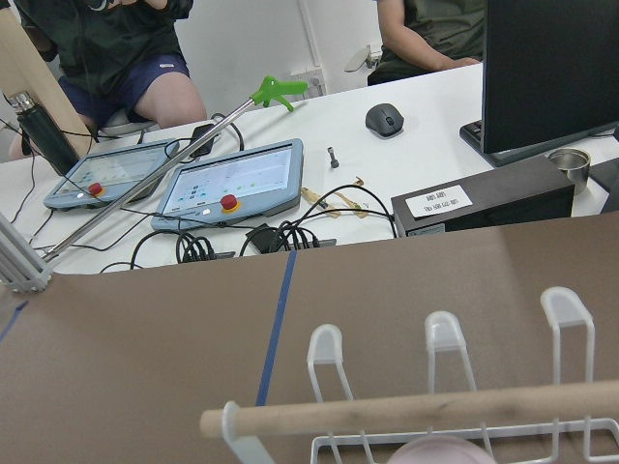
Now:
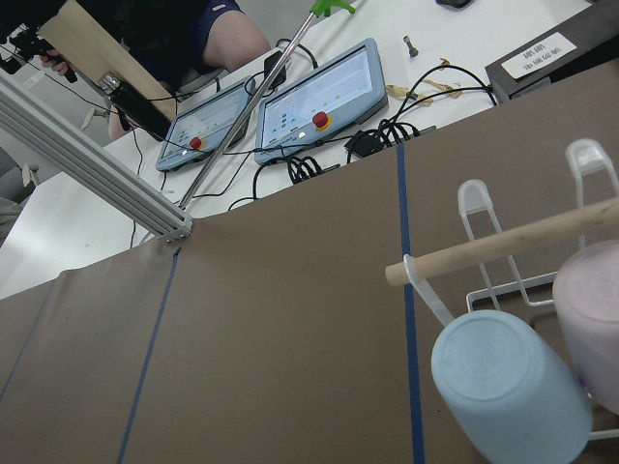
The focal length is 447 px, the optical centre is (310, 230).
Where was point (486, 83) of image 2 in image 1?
[390, 213]
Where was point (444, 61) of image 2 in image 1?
[359, 180]
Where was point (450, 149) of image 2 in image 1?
[338, 270]
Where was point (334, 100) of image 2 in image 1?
[248, 186]
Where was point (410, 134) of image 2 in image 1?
[309, 242]
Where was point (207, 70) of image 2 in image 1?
[138, 119]
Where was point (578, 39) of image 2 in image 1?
[475, 196]
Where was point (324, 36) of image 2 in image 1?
[258, 123]
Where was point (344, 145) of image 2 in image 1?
[246, 234]
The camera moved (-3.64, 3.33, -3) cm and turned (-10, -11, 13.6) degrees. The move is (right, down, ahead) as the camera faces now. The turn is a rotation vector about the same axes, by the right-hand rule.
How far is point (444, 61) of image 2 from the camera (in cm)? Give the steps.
Same point in image 1: (359, 180)
Lens distortion: small
Corrected for the turn = (359, 180) rotated by (10, 11, -13.6) degrees = (428, 74)
Disparity in x = 428 - 444 = -16 px
Pixels from centre = 428 - 310 = 118 px
Depth = (focal length · move right - pixels from centre · move ahead) / disparity = (447 · (-3.64) - 118 · (-3)) / (-16) = (-1627.08 - (-354)) / (-16) = -1273.08 / (-16) = 79.6 cm
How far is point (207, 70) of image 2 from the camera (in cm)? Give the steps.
Same point in image 1: (138, 119)
Lens distortion: small
Corrected for the turn = (138, 119) rotated by (10, 11, -13.6) degrees = (194, 76)
Disparity in x = 194 - 207 = -13 px
Pixels from centre = 194 - 310 = -116 px
Depth = (focal length · move right - pixels from centre · move ahead) / disparity = (447 · (-3.64) - (-116) · (-3)) / (-13) = (-1627.08 - 348) / (-13) = -1975.08 / (-13) = 151.9 cm
